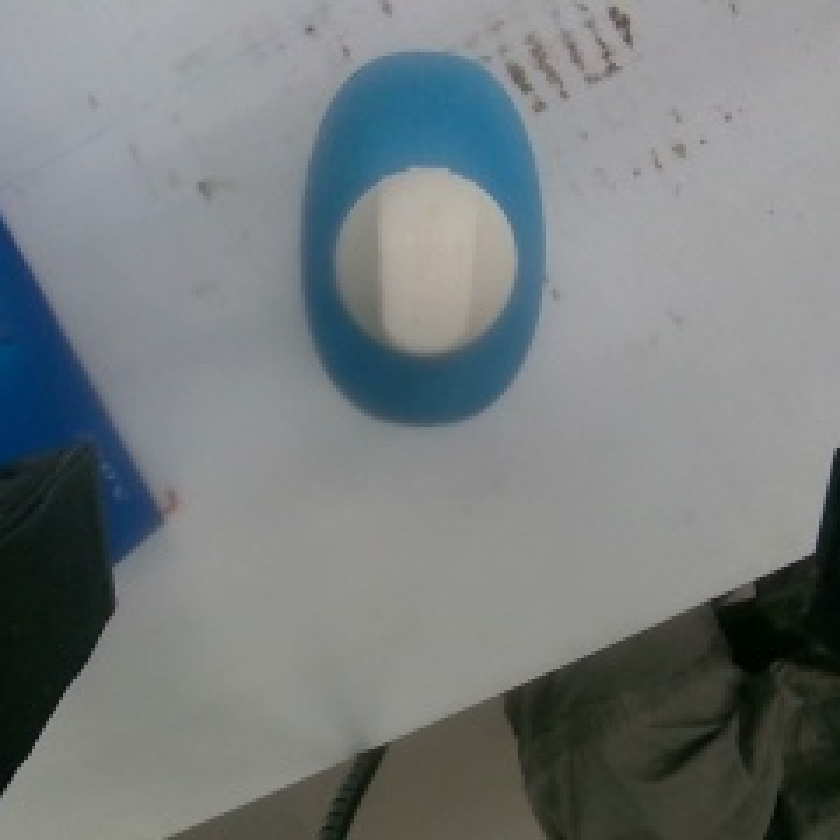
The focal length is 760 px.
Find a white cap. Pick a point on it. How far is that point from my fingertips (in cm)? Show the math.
Where the fingertips would meet: at (443, 471), depth ≈ 11.4 cm
White cap: at (425, 246), depth ≈ 12.6 cm
Forward = object depth - fingertip depth = 12.6 - 11.4 = 1.2 cm
Right of the fingertips ≈ -0.2 cm
Down from the fingertips ≈ -3.6 cm
Straight-line distance = sqrt(forward^2 + right^2 + down^2) = sqrt(1.2^2 + (-0.2)^2 + (-3.6)^2) = 3.8 cm
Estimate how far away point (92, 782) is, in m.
0.362
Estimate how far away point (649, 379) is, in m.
0.325
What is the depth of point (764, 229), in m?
0.314
